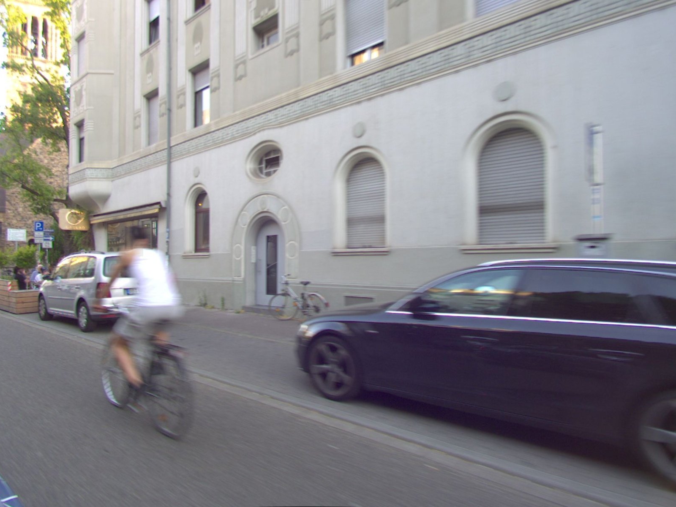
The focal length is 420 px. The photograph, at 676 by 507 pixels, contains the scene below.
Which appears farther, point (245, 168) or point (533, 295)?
point (245, 168)

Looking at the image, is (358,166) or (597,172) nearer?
(597,172)

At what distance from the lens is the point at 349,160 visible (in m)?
9.22

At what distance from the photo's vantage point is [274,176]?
10538 millimetres

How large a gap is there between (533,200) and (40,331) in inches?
396

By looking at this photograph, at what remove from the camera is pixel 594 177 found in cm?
636

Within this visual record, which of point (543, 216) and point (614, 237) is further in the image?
point (543, 216)

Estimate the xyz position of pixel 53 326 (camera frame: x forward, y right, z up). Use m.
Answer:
(9.22, -6.53, -1.63)

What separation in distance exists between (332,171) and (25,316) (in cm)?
931

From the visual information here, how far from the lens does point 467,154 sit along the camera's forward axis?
758cm

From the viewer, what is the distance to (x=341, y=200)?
30.7 feet

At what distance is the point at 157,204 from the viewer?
14199mm

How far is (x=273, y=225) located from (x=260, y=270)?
1273 millimetres

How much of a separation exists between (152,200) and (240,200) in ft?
16.4

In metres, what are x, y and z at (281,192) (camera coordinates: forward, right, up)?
(10.37, -1.41, 1.48)

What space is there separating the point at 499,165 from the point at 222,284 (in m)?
7.74

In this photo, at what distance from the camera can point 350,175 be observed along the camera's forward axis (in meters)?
9.45

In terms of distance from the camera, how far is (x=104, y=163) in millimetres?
16559

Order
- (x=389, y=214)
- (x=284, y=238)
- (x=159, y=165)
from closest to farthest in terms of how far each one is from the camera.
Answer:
(x=389, y=214) → (x=284, y=238) → (x=159, y=165)

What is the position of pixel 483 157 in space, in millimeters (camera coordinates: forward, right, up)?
(7560, 2534, 1629)

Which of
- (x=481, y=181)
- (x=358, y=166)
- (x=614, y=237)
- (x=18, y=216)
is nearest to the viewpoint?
(x=614, y=237)

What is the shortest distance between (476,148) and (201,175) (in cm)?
831

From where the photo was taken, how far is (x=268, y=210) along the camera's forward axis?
1069 centimetres
